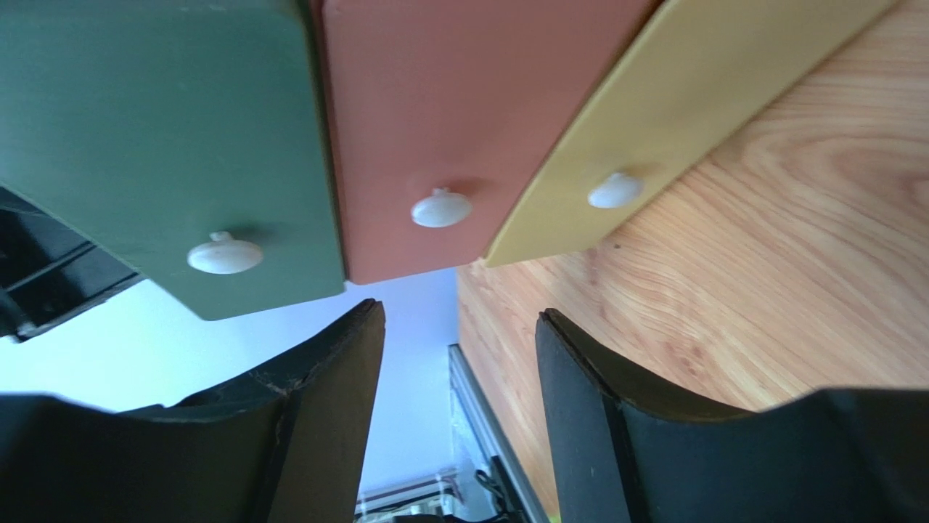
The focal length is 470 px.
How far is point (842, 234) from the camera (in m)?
0.144
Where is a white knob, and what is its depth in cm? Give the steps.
Pixel: (227, 255)
Edges: (225, 232), (225, 274)
Span in pixels = 274 - 232 = 42 px
Real span ≈ 1.4 cm
Depth = focal length × real span / span in pixels = 470 × 1.4 / 42 = 15.7 cm
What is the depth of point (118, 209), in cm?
12.7
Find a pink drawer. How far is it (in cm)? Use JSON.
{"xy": [466, 75], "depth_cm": 11.6}
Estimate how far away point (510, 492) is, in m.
0.519
